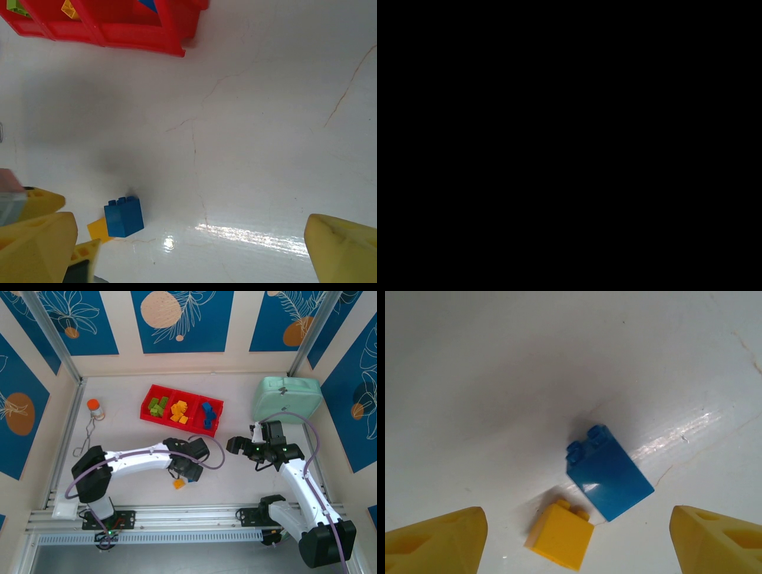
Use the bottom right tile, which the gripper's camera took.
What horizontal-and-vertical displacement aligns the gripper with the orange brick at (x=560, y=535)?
left: 1.0cm, down: 4.6cm
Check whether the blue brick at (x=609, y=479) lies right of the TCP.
yes
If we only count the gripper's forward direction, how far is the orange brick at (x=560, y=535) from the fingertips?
3.0cm
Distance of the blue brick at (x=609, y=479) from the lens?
12.3cm
